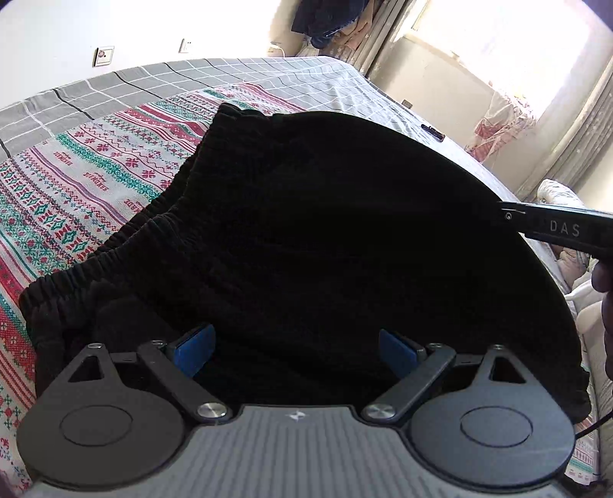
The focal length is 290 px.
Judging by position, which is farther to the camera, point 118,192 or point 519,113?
point 519,113

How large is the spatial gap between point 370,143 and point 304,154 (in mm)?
46

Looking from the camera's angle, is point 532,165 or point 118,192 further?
point 532,165

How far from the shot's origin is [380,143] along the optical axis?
17.4 cm

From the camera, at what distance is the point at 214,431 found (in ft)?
0.17

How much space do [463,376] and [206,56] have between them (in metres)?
1.79

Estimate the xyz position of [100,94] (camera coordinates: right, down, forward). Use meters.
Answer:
(-0.332, -0.282, 0.333)

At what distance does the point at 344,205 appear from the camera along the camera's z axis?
0.18 m

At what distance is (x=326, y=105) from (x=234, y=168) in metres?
0.60

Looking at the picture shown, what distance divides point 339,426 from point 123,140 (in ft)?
1.22

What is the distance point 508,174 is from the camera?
1.82m

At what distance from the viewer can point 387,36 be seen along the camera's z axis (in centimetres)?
163.6

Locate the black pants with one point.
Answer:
(326, 238)

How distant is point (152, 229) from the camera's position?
0.16 m

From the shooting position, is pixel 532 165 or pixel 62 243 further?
pixel 532 165

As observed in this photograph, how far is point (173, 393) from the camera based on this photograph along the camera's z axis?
0.07 m

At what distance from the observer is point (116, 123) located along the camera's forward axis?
0.30 m

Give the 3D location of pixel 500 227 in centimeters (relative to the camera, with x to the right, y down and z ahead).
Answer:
(14.0, -2.4, 16.1)

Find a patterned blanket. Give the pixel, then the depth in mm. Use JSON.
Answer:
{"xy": [77, 179], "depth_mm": 218}
